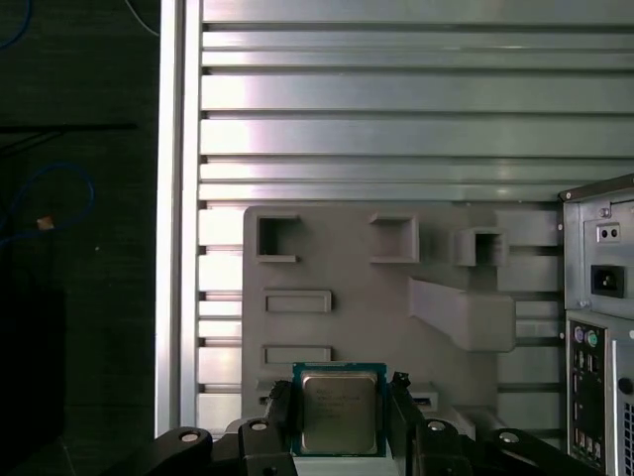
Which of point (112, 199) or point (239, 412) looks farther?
point (112, 199)

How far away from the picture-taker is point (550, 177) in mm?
345

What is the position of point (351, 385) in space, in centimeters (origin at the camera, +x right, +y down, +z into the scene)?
(1.4, 5.5, 15.2)

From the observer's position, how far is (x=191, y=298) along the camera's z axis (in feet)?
1.125

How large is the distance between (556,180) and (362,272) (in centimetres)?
19.2

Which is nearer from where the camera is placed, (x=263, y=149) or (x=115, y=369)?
(x=263, y=149)

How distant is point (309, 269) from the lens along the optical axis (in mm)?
336

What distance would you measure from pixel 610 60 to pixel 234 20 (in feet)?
1.113

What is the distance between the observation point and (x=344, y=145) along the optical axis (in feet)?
1.137

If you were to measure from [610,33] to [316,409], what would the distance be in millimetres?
414

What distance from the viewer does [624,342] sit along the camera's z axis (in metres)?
0.267

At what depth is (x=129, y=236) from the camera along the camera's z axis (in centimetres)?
120.8

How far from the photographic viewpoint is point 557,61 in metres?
0.348

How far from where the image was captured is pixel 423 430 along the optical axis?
10.7cm

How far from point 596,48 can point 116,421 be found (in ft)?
4.628

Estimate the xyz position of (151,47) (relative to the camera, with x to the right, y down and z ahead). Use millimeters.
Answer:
(-518, -619, 1226)

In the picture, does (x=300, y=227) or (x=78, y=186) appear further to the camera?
(x=78, y=186)

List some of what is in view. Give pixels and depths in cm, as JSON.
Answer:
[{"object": "cpu", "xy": [337, 411], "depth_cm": 15.1}]
